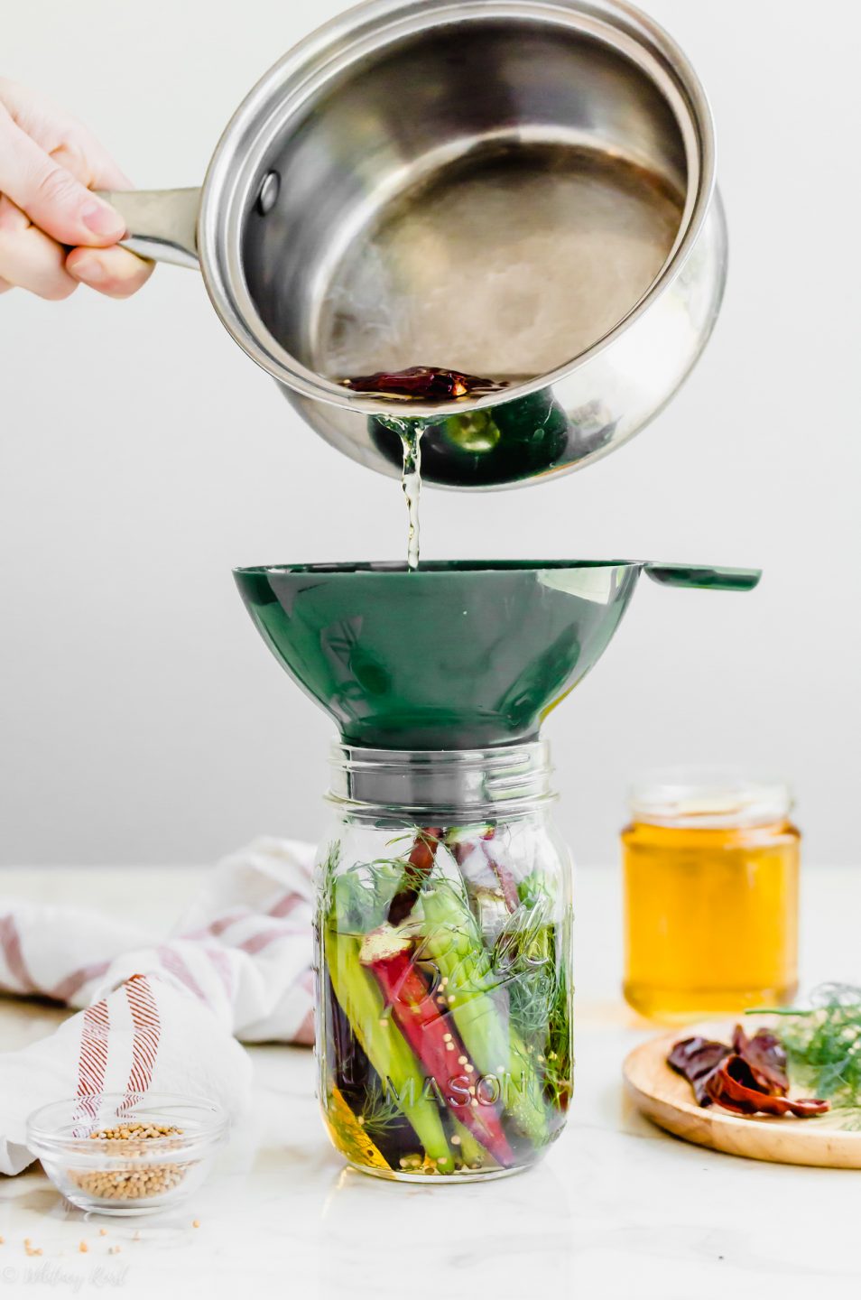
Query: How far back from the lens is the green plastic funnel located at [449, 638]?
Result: 0.642 metres
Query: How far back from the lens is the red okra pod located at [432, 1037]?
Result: 0.652 metres
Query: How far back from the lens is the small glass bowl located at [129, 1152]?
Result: 0.635 metres
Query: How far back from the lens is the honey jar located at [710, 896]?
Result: 0.807 metres
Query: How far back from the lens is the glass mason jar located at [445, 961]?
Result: 0.652 metres
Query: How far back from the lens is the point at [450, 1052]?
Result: 0.650 metres
